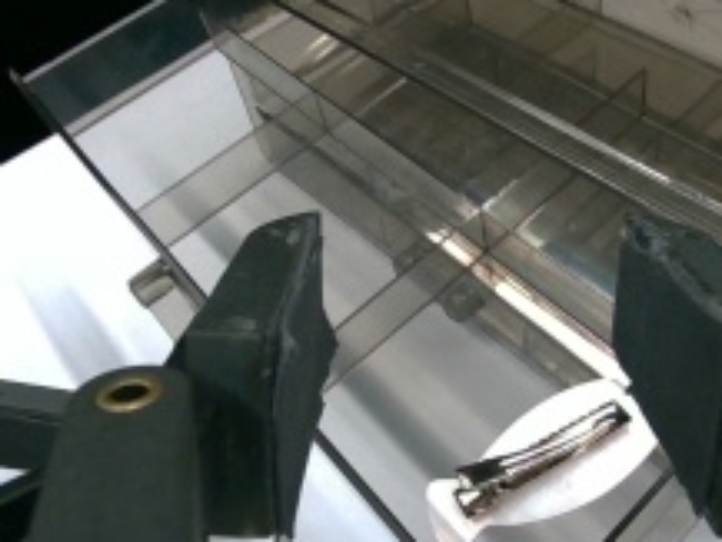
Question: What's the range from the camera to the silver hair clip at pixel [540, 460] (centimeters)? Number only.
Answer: 14.6

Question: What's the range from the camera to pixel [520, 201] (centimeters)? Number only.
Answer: 18.3

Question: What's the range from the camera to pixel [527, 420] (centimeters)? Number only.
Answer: 15.3

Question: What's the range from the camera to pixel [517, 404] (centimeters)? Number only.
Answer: 23.5

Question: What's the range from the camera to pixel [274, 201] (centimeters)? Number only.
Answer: 31.3

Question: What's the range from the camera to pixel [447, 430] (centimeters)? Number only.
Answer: 23.4

